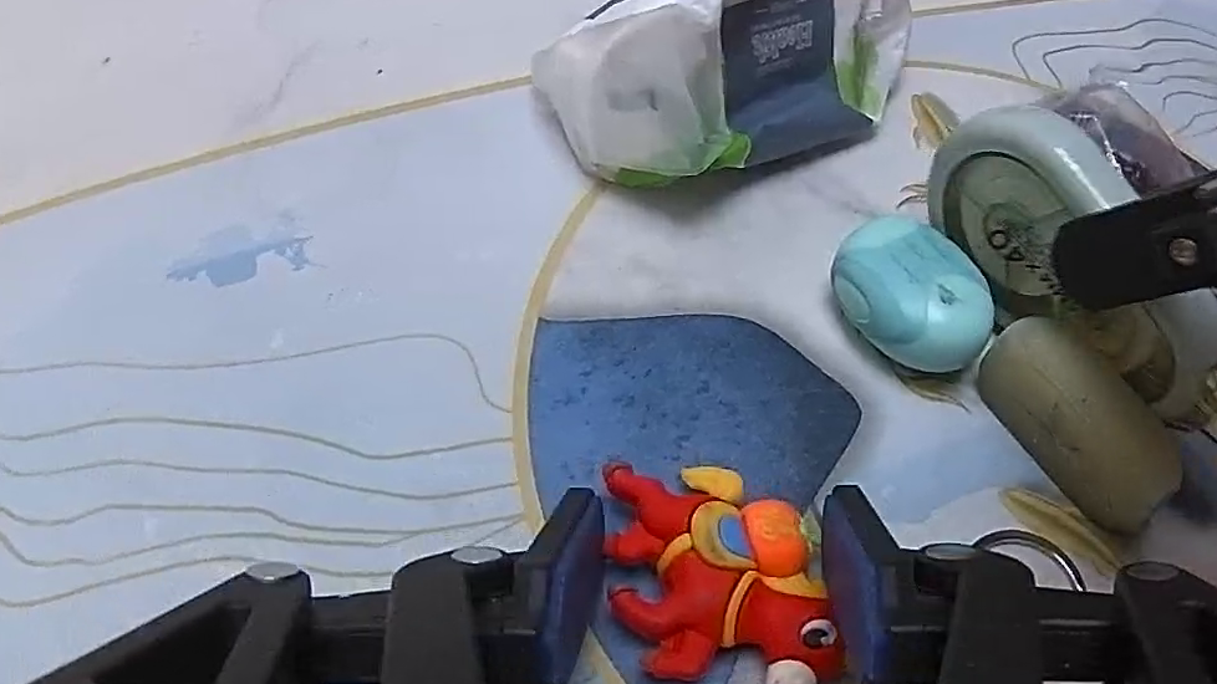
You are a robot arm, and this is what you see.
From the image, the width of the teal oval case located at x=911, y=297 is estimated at 4.0 centimeters.
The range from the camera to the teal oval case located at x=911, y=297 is 19.7 centimeters.
